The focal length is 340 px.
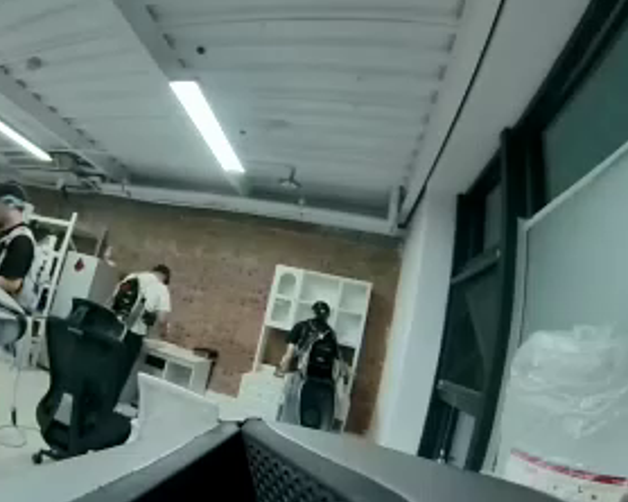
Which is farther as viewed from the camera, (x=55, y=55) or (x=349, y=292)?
(x=349, y=292)

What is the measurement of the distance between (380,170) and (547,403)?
3.02 metres

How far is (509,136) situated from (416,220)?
1.38 metres

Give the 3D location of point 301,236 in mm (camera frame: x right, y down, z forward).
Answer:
(-139, -167, 3907)

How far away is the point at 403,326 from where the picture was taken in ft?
9.25

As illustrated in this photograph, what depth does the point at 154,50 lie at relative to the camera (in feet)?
5.93

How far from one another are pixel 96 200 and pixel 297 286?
3.25 m

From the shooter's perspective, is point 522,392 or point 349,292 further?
point 349,292

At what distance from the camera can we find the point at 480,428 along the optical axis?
1498 mm

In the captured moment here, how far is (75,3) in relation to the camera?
1.51m

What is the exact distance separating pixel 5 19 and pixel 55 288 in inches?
115.16

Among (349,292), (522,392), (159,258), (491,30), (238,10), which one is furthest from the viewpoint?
(159,258)

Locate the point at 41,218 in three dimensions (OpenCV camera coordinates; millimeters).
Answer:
(-3454, -434, 3531)

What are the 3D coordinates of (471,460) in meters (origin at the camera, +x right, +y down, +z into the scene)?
(0.781, 0.987, 1.465)

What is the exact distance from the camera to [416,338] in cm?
251.4

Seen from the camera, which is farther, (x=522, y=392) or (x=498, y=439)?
(x=498, y=439)

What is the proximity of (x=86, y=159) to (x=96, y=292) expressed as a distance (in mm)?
1608

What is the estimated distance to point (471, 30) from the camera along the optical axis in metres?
1.45

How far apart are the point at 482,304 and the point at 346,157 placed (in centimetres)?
167.6

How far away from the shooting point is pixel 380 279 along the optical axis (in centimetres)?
370.7

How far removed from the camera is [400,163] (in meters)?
3.02

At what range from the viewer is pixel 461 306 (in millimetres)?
2458

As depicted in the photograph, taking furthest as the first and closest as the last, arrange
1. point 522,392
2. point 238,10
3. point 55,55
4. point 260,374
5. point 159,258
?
point 159,258 → point 260,374 → point 55,55 → point 238,10 → point 522,392
